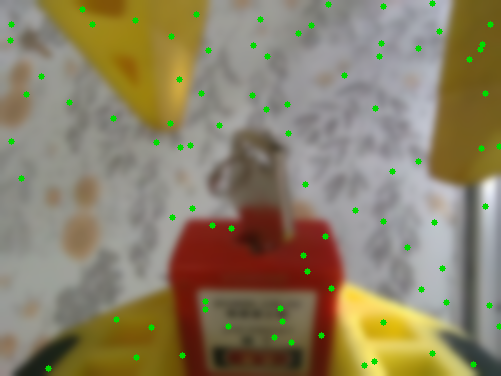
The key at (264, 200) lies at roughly 6.7 centimetres from the camera.
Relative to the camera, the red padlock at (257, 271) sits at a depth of 6.4 centimetres.
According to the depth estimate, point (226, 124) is 26.8 centimetres from the camera.
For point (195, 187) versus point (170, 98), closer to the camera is point (170, 98).
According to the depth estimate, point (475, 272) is 20.4 centimetres from the camera.
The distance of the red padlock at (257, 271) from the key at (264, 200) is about 1.5 centimetres.
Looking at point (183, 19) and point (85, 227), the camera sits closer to point (183, 19).
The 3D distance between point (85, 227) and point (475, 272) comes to 31.5 centimetres.
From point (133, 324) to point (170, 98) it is 5.2 centimetres.
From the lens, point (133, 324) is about 6.9 centimetres away.
